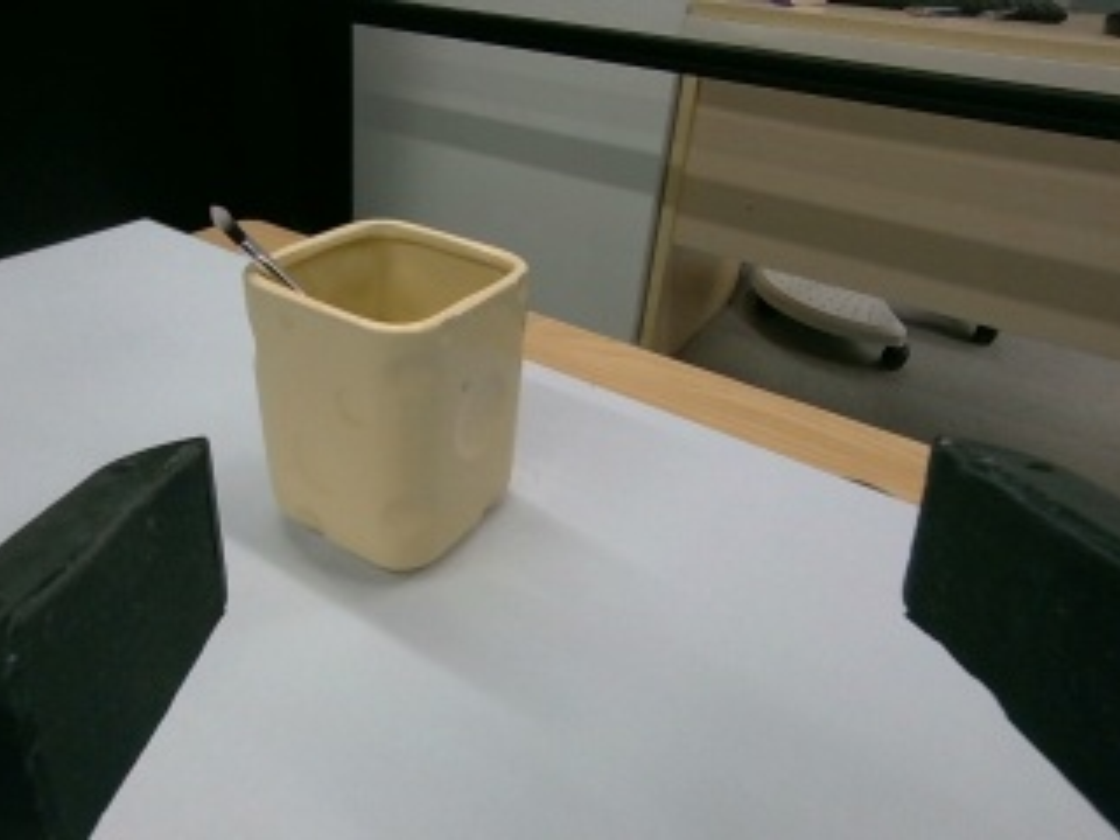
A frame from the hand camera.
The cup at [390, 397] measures 10 cm across.
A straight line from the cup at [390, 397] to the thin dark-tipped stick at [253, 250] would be 7 cm long.
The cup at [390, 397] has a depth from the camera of 24 cm.
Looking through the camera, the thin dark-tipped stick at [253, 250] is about 26 cm away.
